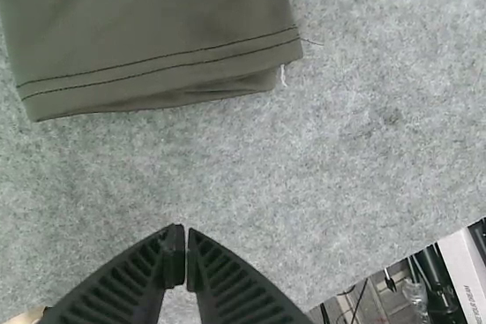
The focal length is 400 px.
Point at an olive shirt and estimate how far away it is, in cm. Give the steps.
Location: (143, 22)
Edges: (6, 41), (291, 12)
Size in pixels = sqrt((291 - 6)^2 + (41 - 12)^2) = 286 px
True size ≈ 15.6 cm
Depth = focal length * true size / size in pixels = 400 * 15.6 / 286 = 21.8 cm
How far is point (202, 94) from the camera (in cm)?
24.0
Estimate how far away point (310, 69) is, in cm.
25.8
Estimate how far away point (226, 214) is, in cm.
26.8
